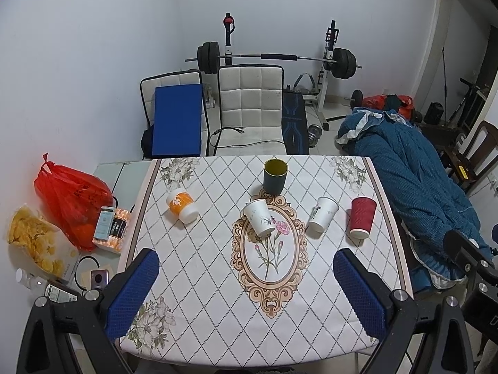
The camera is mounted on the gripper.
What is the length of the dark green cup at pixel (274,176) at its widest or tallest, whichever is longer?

12.1 cm

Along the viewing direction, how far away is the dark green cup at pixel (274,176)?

62.0 cm

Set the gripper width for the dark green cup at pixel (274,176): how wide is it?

6.9 cm

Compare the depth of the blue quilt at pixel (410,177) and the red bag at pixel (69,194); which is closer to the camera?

the red bag

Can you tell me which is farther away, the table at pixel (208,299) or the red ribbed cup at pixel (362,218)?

the red ribbed cup

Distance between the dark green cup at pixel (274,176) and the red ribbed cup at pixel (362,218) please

30.6 cm

